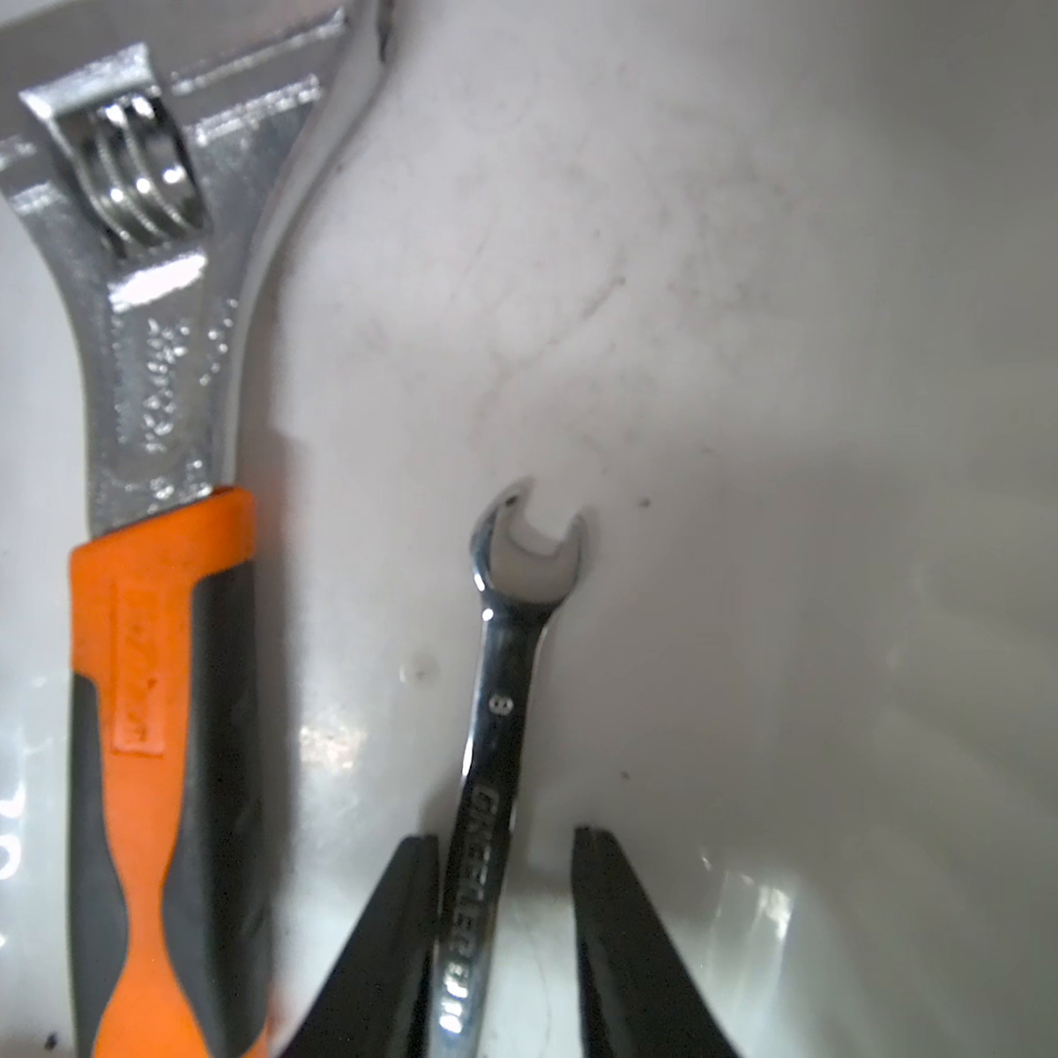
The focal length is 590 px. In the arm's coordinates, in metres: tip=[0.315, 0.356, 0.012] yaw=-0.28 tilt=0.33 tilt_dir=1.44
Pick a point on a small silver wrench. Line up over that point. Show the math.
Small silver wrench: pixel (524, 582)
Where the gripper would land: (500, 864)
Gap right in the image: about 0.004 m
Gap up in the image: about 0.044 m
Image right, in the arm's axes = (cos(yaw), sin(yaw)) = (cos(-0.28), sin(-0.28)) = (0.961, -0.276)
Image up, in the arm's axes = (-sin(yaw), cos(yaw)) = (0.276, 0.961)
Move = gap right * image right + gap up * image up = 0.004 * (0.961, -0.276) + 0.044 * (0.276, 0.961) = (0.016, 0.041) m
Target = tip + move = (0.315, 0.356) + (0.016, 0.041) = (0.331, 0.397) m
Distance to move = sqrt(0.016^2 + 0.041^2) = 0.044 m
Lined up before the move (within 0.02 m)? 0.044 >= 0.02, so no
